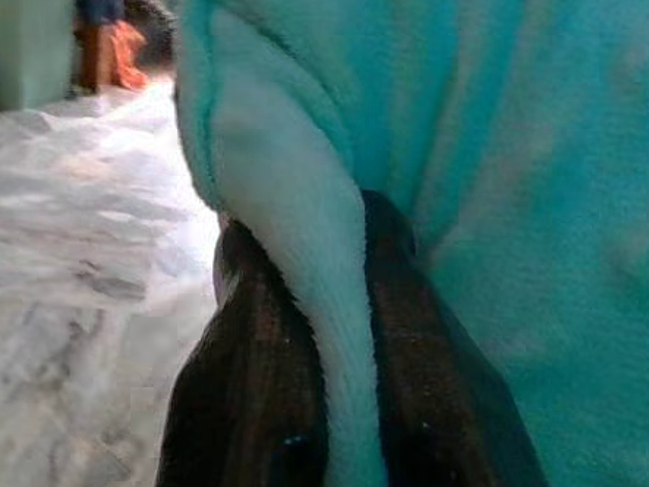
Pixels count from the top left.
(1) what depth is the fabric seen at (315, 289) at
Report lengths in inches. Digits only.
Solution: 2.5
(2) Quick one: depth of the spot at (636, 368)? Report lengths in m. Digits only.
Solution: 0.086
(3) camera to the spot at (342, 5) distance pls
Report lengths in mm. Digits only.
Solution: 89
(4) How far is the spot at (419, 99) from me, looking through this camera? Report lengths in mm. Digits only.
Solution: 95
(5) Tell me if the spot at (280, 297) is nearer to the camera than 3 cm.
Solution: no
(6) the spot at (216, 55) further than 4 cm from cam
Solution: yes
